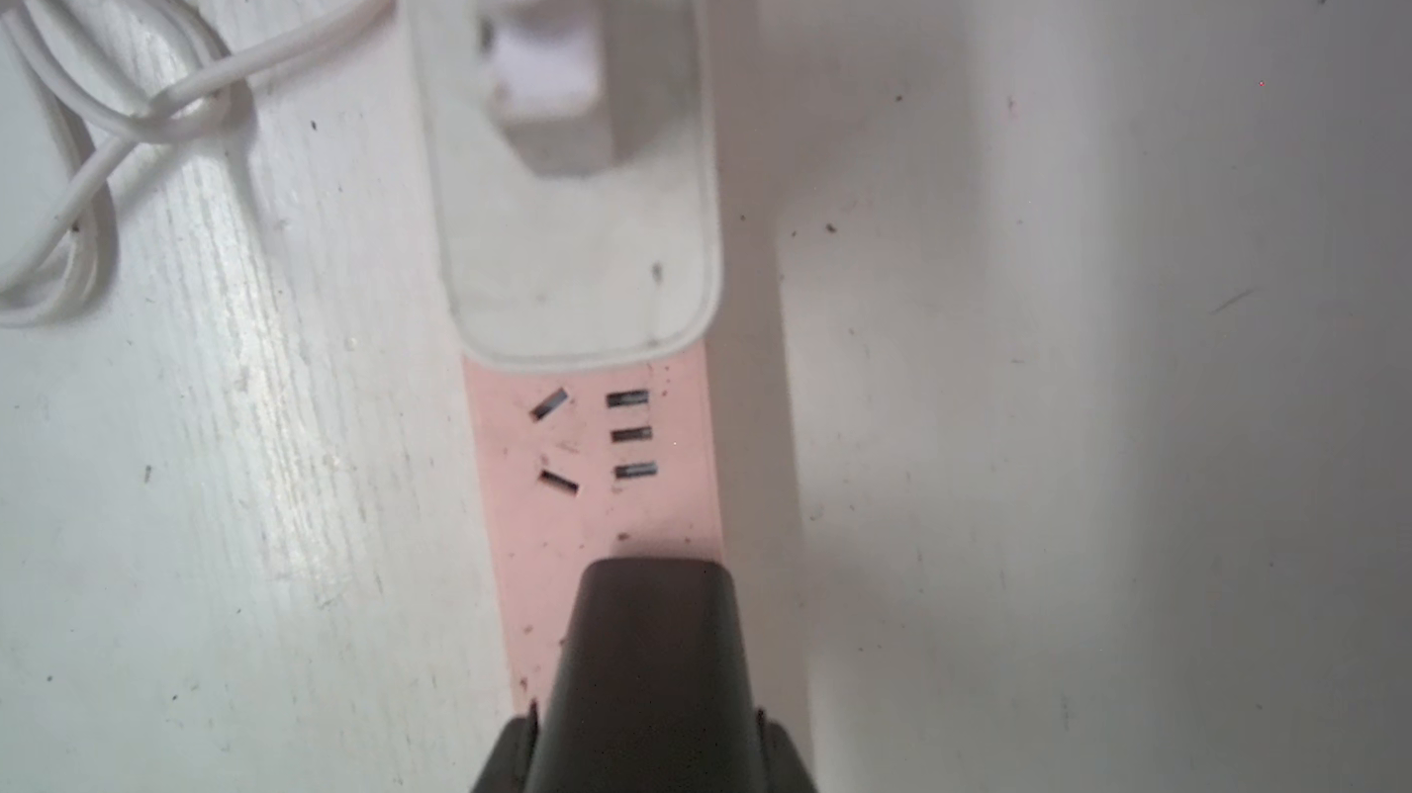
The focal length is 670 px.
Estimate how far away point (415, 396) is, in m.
0.149
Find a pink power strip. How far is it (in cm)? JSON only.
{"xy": [593, 446], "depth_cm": 12.2}
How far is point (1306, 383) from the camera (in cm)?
15.0
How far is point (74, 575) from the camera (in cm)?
15.5
